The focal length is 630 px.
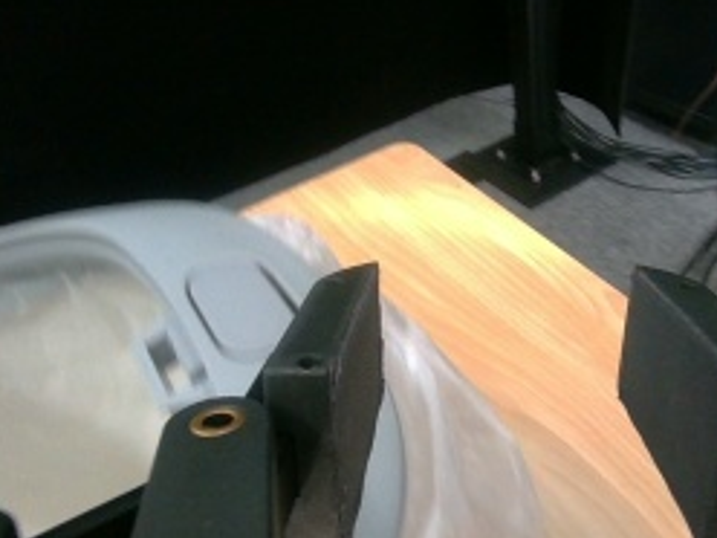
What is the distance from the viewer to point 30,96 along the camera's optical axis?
3.799ft

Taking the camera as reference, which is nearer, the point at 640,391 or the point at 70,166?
the point at 640,391

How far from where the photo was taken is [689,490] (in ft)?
0.249

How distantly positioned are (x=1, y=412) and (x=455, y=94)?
1.535 meters

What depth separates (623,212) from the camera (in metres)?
1.445

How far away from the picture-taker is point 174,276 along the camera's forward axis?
175 millimetres

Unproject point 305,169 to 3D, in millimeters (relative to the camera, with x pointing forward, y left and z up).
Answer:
(1512, 119, 233)

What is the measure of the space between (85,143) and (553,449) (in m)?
1.116

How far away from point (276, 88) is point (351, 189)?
806mm

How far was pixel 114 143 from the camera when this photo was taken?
126.6 centimetres

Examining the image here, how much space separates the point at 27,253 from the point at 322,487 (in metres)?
0.171

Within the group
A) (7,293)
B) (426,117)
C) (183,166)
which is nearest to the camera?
(7,293)

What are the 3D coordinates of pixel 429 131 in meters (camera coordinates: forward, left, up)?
(1.870, -0.215, 0.408)

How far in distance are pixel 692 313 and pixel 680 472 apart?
0.070 ft

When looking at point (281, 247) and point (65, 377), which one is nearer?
point (281, 247)

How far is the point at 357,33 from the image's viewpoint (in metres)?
1.405

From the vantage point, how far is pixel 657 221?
1396mm

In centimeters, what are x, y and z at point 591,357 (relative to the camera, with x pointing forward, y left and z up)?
(42.5, -16.5, -6.2)

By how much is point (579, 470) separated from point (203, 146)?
1154 mm

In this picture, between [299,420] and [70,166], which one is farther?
[70,166]

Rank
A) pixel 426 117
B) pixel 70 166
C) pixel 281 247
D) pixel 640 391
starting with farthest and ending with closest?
pixel 426 117
pixel 70 166
pixel 281 247
pixel 640 391

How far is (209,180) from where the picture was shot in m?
1.403

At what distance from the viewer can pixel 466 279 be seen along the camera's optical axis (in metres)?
0.514
